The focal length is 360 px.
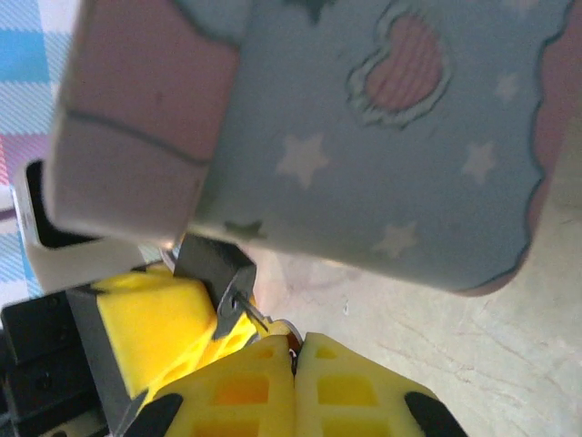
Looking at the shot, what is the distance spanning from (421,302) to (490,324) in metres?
0.034

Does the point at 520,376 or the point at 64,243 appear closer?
the point at 520,376

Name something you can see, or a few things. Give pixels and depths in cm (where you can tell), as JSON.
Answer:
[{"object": "thin metal key", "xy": [258, 315]}, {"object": "padlock", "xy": [211, 263], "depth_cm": 11.4}]

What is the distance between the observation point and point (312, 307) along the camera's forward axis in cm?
26.6

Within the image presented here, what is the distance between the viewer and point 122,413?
0.338 feet

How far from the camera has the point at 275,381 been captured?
2.70 inches

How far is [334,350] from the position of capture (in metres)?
0.081

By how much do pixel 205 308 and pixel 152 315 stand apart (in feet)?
0.052

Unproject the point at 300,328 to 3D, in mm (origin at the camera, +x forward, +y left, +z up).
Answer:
(296, -7, -92)

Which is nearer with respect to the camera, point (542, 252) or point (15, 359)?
point (542, 252)

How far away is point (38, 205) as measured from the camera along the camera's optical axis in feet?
0.472

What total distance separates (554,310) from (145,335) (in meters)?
0.117

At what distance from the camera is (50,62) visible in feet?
2.023

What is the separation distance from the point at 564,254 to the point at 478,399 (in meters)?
0.065

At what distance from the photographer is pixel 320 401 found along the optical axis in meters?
0.062

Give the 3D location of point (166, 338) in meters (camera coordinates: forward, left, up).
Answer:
(0.105, 0.037, -0.036)

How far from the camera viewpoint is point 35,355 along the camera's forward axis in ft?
0.423

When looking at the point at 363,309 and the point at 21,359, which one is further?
the point at 363,309
